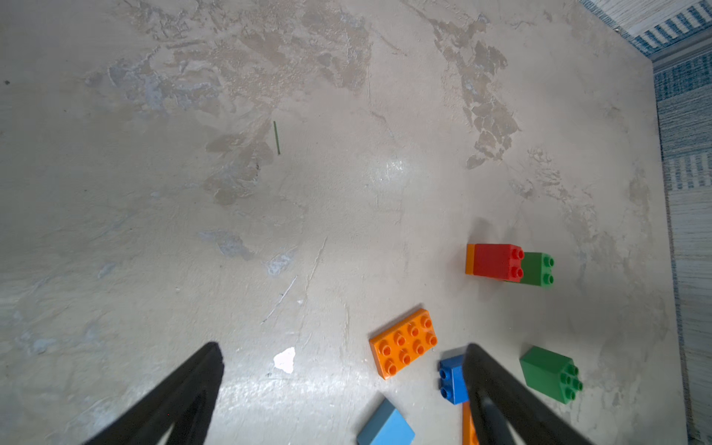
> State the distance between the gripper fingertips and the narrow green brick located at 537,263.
Approximately 0.241 m
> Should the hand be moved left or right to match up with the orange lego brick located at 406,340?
Right
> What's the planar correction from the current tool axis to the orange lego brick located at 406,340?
0.055 m right, then 0.103 m down
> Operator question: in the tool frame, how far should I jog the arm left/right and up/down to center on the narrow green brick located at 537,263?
0.190 m right, then 0.061 m down
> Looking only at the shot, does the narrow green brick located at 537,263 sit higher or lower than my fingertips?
Higher
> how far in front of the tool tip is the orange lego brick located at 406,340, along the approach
Approximately 0.087 m
